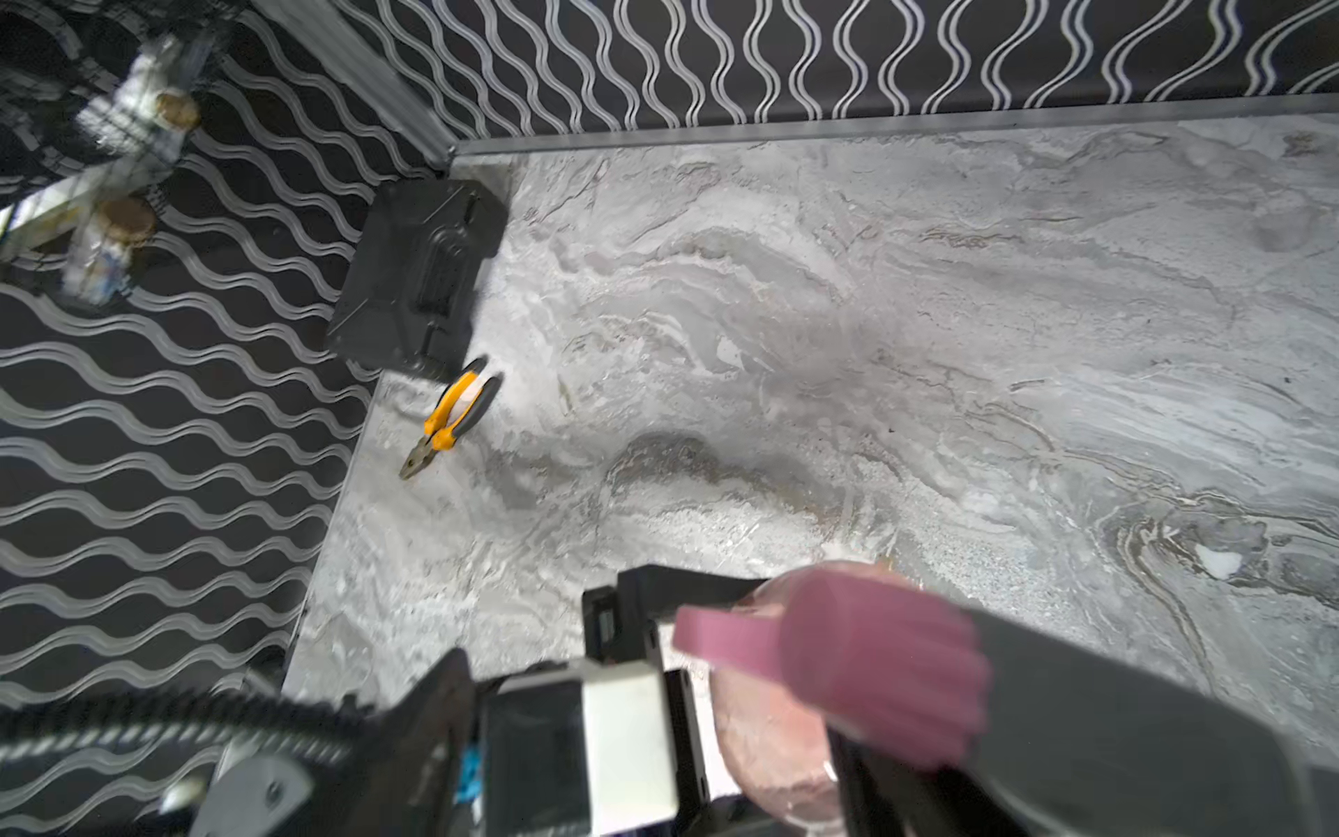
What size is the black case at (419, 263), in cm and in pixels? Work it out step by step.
Physical size ~ 22.9 cm
Opposite edges: (389, 369), (444, 180)
Size in the image = sqrt((444 - 389)**2 + (369 - 180)**2) = 197 px
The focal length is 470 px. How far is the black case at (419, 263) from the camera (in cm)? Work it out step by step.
Depth = focal length * physical size / size in the image = 470 * 22.9 / 197 = 54.6 cm
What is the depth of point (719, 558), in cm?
42.1
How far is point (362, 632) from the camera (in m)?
0.550
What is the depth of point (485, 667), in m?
0.481
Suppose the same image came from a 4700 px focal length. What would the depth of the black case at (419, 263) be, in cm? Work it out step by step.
Depth = focal length * physical size / size in the image = 4700 * 22.9 / 197 = 546.3 cm
